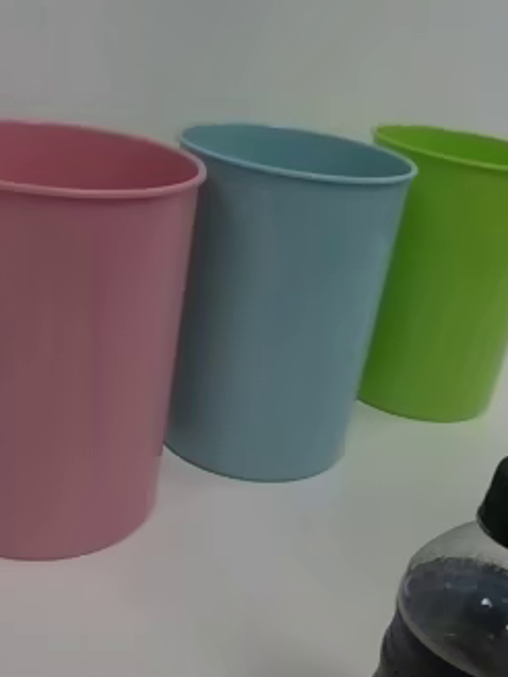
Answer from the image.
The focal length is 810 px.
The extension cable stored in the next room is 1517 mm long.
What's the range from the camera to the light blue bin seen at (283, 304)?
Approximately 52.3 centimetres
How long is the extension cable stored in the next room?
1517 mm
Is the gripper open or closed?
The gripper can't be seen in this photo, so there's no way to tell.
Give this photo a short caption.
Three colourful bins and a bottle
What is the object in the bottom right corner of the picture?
It is a clear bottle with a black cap and something dark inside.
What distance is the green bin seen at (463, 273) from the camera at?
Approximately 64.4 centimetres
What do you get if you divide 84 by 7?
84 divided by 7 is 12.
